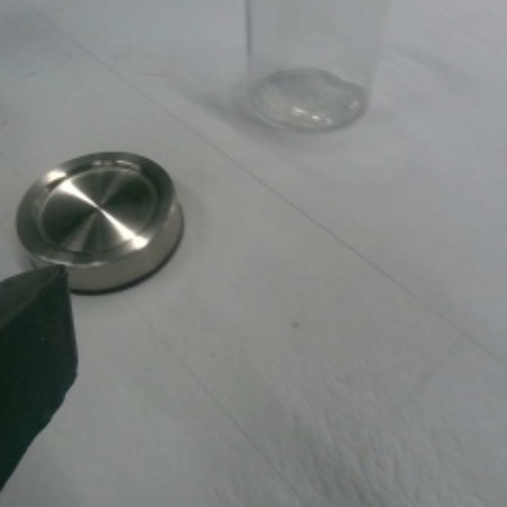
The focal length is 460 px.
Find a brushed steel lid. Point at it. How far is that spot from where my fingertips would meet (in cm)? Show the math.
Where the fingertips would meet: at (293, 279), depth ≈ 11.2 cm
Brushed steel lid: at (100, 214), depth ≈ 20.5 cm
Forward = object depth - fingertip depth = 20.5 - 11.2 = 9.3 cm
Right of the fingertips ≈ -7.9 cm
Down from the fingertips ≈ -2.4 cm
Total distance = √(forward² + right² + down²) = √(9.3² + (-7.9)² + (-2.4)²) = 12.4 cm
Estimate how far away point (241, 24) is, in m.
0.348
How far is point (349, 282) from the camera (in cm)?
20.3
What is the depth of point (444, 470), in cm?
15.6
